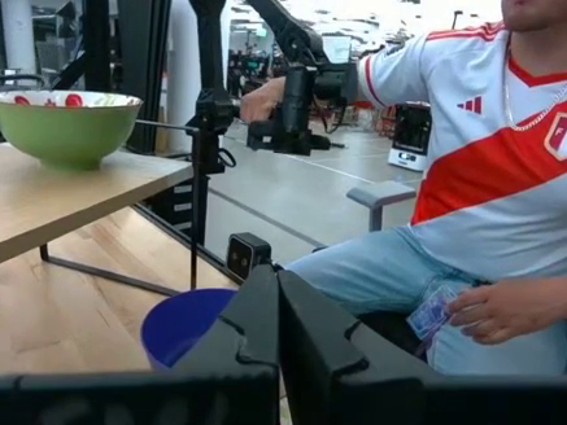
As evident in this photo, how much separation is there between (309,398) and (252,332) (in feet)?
0.054

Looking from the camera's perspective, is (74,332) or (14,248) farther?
(74,332)

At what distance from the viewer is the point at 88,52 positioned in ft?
2.222

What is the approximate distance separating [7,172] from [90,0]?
0.467 m

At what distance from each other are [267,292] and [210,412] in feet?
0.171

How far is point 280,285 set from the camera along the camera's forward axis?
0.092 meters

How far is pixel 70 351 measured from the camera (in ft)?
1.204

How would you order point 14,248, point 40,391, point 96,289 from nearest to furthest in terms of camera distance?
point 40,391, point 14,248, point 96,289

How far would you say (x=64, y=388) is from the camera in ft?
0.109

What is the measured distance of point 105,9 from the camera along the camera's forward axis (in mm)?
667

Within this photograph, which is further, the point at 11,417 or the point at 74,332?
the point at 74,332

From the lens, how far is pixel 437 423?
38mm

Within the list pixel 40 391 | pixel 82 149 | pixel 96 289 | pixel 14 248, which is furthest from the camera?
pixel 96 289

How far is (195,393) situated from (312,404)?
4.3cm

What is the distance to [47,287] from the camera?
447 millimetres

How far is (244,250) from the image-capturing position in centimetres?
59.4

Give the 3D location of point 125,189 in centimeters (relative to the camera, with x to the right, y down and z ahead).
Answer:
(-12.1, -1.7, 30.9)

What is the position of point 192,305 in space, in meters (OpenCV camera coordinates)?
(-0.076, 0.077, 0.342)

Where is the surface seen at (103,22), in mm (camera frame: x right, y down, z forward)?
(-301, -317, 672)

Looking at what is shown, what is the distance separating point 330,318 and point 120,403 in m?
0.048

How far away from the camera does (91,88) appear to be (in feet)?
2.286

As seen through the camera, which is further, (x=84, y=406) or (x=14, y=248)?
(x=14, y=248)

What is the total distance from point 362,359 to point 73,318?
0.420 meters
